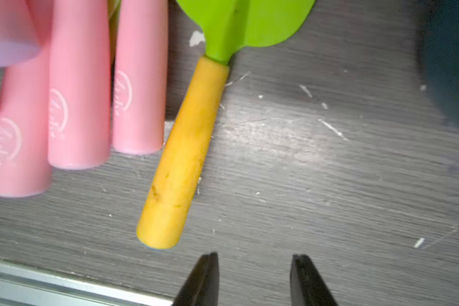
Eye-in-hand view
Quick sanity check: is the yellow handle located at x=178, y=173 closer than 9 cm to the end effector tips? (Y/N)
Y

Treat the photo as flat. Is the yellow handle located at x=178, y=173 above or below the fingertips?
above

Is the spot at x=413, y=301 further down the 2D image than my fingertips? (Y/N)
Y

